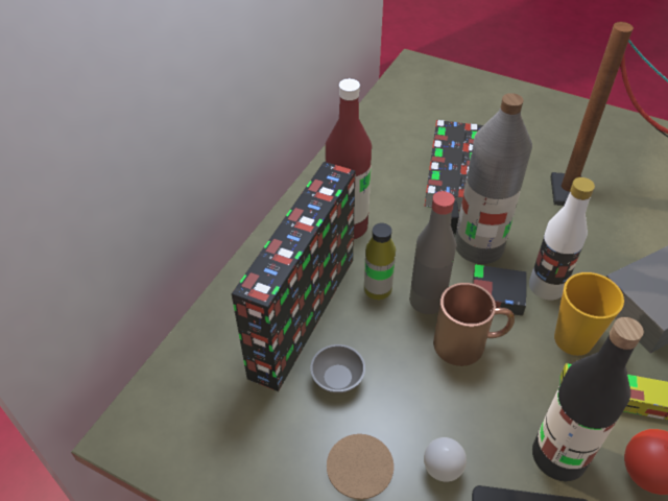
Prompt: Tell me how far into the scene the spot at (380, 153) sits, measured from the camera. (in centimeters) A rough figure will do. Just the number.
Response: 138

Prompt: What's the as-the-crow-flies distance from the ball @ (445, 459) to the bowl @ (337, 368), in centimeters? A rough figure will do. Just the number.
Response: 22

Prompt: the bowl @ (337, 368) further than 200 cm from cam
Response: no

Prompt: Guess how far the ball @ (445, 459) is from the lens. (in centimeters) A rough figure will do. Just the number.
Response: 88

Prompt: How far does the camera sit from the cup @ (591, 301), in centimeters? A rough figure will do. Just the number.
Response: 105

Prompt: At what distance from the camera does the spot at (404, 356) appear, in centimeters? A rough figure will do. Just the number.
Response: 105

